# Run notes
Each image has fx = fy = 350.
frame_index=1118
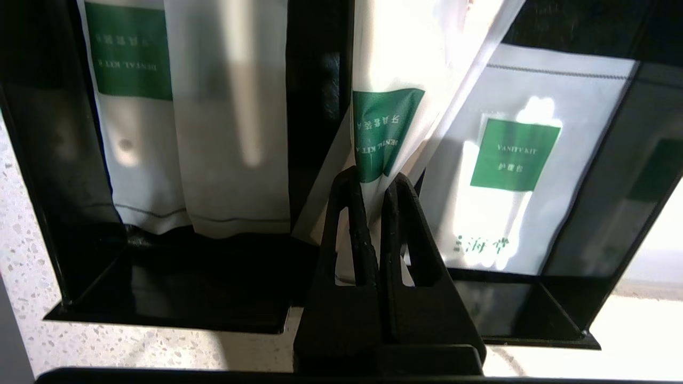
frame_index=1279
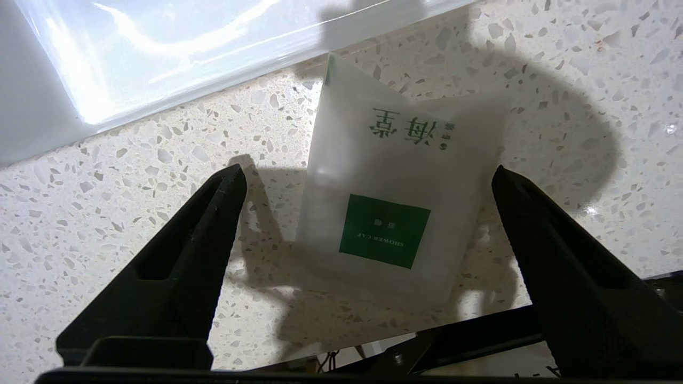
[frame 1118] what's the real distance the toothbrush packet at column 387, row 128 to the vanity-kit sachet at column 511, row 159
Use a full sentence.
The distance of the toothbrush packet at column 387, row 128 from the vanity-kit sachet at column 511, row 159 is about 2.2in.
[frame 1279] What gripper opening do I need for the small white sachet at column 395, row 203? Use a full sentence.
In reality, the small white sachet at column 395, row 203 is 2.7in wide.
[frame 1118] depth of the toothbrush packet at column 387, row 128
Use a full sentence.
From the look of it, the toothbrush packet at column 387, row 128 is 4.7in from the camera.
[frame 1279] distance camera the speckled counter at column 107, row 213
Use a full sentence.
The speckled counter at column 107, row 213 has a depth from the camera of 5.7in.
